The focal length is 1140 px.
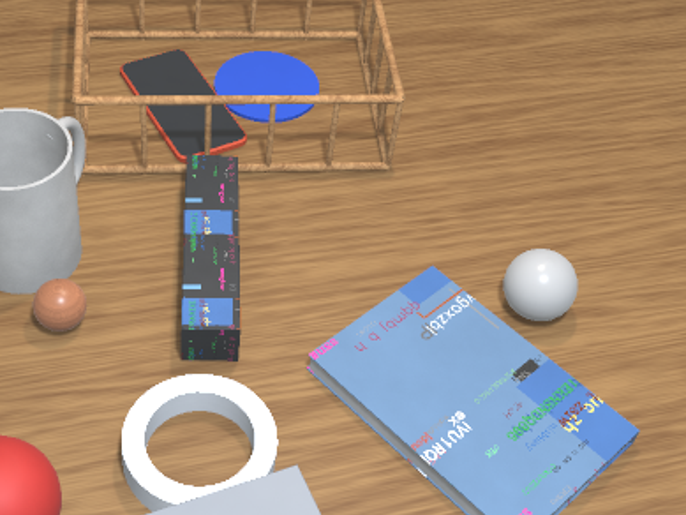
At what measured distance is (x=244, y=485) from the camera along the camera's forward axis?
67.6 centimetres

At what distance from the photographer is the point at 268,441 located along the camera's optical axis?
782 mm

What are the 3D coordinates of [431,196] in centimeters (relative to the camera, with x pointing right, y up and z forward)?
(7.6, 5.3, 99.3)

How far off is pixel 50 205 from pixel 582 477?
16.70 inches

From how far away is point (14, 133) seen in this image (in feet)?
2.815

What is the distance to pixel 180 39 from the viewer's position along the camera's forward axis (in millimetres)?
1099

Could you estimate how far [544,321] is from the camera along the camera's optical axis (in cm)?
91.3

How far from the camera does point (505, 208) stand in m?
0.993

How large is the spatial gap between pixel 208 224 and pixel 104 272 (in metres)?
0.092

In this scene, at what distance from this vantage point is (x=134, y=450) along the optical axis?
76.5 centimetres

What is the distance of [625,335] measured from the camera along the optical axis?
0.913m

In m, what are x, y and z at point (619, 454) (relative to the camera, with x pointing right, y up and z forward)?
(0.200, -0.143, 0.837)

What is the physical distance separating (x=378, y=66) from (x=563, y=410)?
1.214 feet
